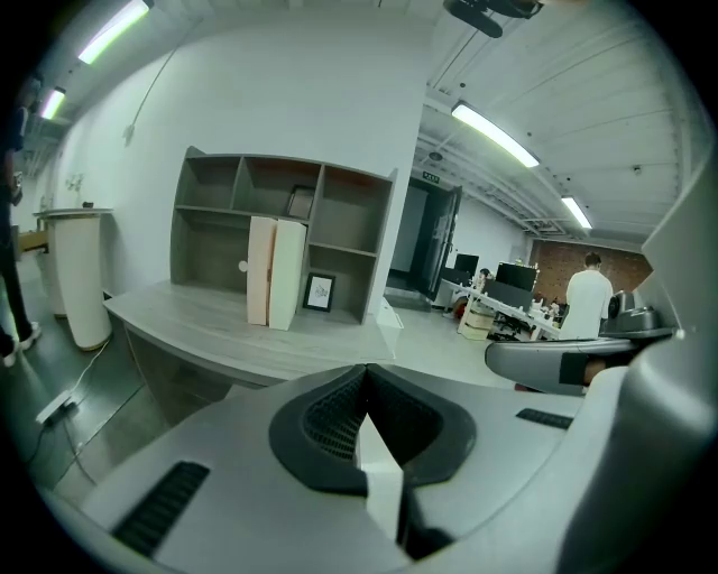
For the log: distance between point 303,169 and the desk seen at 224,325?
About 0.599 metres apart.
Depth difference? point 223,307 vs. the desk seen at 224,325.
Point 223,307 is farther by 0.092 metres.
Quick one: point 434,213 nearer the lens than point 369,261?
no
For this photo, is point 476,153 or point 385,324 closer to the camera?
Point 385,324 sits closer.
